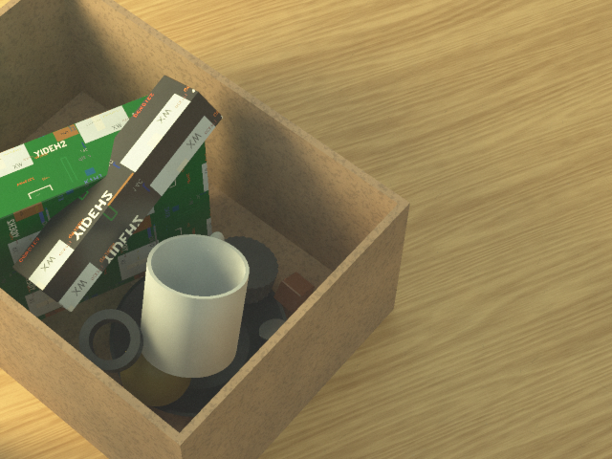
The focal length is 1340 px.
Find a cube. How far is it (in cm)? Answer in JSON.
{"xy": [294, 292], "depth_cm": 112.6}
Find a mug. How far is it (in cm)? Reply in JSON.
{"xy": [188, 320], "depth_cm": 100.1}
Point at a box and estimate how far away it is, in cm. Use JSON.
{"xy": [120, 193], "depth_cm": 101.4}
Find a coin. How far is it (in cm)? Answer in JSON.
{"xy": [270, 328], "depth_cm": 112.5}
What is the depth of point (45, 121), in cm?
126.3
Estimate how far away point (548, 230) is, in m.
1.21
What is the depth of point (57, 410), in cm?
109.6
